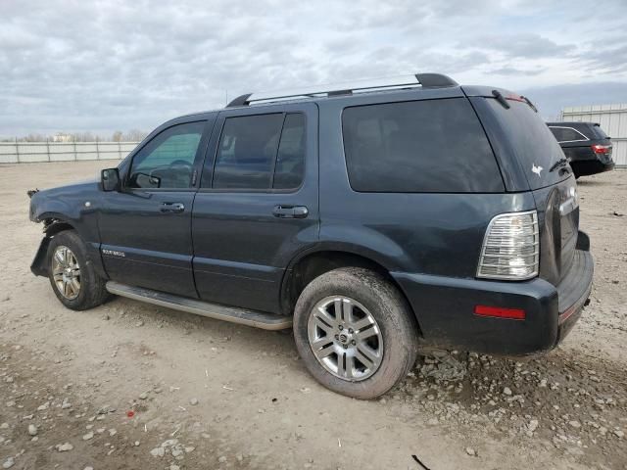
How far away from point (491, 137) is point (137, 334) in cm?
325

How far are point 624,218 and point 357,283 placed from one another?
7736 mm

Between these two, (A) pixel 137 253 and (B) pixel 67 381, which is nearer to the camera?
(B) pixel 67 381

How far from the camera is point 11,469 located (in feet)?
8.38

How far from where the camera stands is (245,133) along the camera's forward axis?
142 inches

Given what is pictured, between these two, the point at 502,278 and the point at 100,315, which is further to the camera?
the point at 100,315

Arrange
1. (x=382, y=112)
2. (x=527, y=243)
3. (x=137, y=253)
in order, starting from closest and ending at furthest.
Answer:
1. (x=527, y=243)
2. (x=382, y=112)
3. (x=137, y=253)

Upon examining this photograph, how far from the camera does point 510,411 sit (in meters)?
2.95

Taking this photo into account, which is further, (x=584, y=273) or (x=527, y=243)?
(x=584, y=273)

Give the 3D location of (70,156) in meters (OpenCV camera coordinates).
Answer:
(-18.35, -5.94, 37.38)

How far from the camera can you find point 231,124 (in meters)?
3.71

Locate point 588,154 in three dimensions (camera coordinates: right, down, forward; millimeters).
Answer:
(6991, -2056, 12617)

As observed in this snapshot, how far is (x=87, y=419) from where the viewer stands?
3.00m

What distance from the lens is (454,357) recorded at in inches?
143

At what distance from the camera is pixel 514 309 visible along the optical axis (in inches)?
100

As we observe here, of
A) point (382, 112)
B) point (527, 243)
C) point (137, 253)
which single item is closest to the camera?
point (527, 243)

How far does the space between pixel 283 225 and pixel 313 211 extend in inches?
9.9

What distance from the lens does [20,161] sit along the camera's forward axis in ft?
112

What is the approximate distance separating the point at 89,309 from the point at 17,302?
95 centimetres

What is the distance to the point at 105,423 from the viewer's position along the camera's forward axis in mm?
2957

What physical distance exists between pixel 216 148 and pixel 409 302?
185 cm

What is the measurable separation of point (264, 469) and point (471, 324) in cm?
133

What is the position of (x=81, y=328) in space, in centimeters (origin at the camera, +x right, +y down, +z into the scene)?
(-207, 84, 443)
